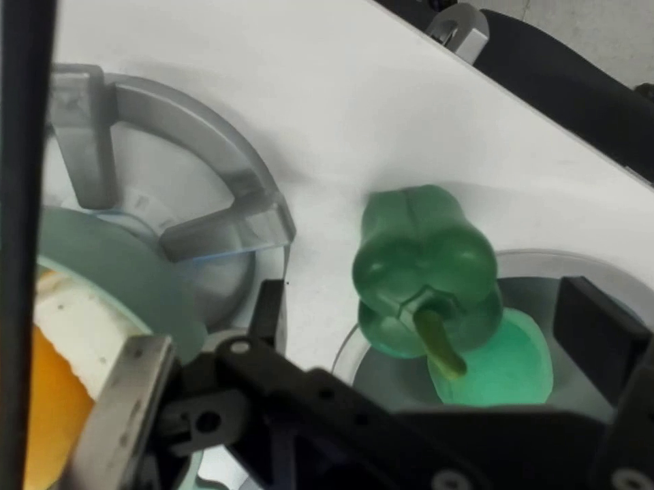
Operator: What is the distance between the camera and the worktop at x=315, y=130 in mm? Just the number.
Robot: 180
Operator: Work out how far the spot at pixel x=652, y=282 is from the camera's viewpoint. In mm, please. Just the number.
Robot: 202
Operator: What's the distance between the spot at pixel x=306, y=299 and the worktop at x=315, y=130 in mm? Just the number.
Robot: 74
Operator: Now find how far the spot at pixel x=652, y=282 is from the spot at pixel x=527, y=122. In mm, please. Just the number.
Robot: 90
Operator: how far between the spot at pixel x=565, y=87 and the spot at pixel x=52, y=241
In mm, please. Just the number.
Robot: 559
